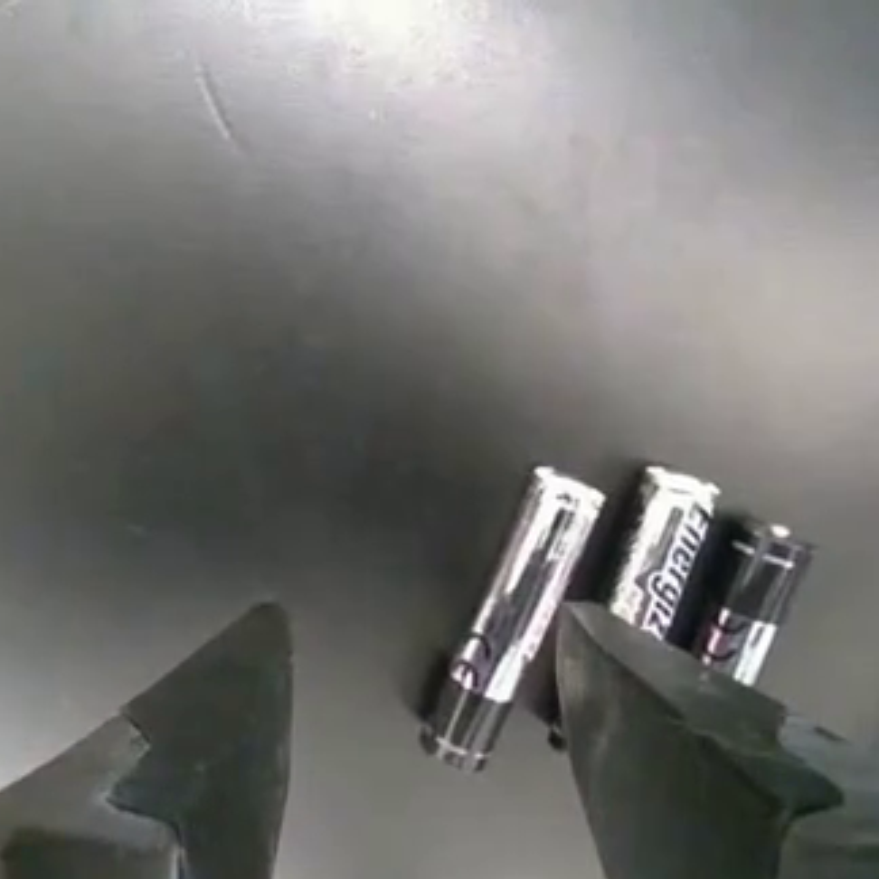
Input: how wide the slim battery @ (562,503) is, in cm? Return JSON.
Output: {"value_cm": 1.0}
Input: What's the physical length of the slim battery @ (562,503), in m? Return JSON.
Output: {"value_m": 0.048}
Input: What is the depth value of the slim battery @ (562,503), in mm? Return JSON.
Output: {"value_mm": 129}
